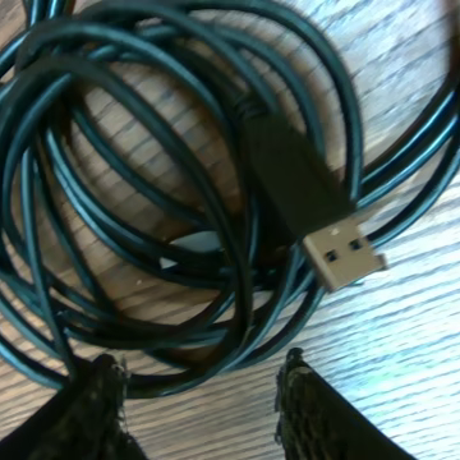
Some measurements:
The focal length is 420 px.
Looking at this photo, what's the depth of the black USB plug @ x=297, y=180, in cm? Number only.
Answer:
9.3
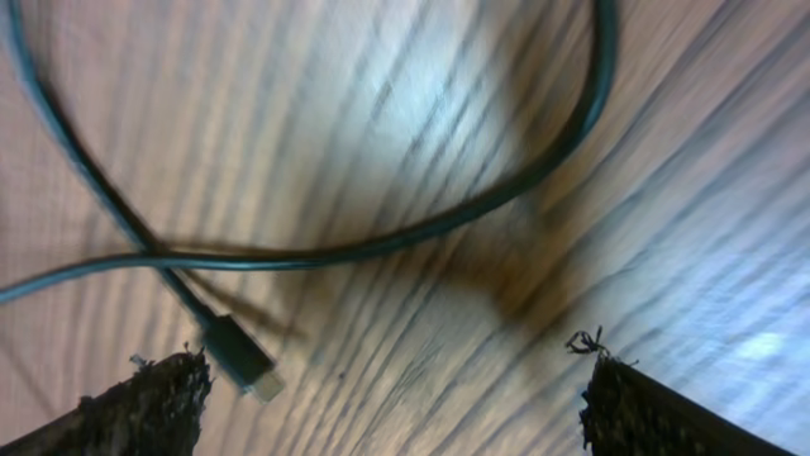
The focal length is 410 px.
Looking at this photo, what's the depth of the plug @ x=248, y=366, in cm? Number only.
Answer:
12.2
